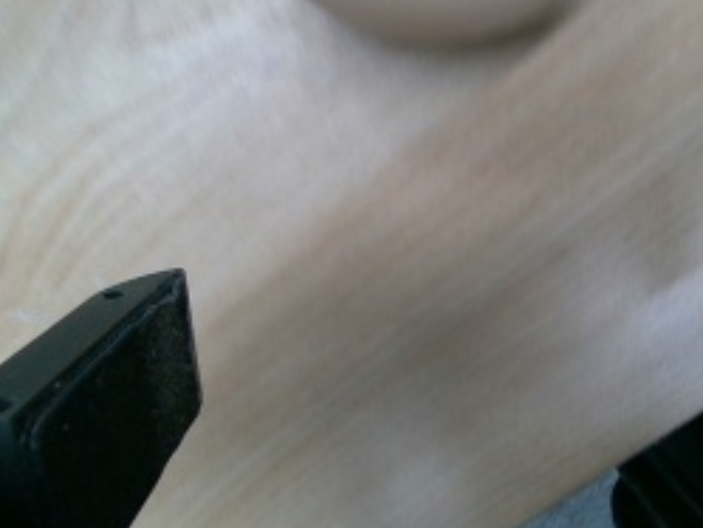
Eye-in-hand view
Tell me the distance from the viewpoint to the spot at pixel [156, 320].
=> 84 millimetres
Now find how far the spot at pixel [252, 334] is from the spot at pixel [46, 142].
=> 55 millimetres
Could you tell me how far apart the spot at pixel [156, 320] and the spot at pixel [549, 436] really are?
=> 86 millimetres
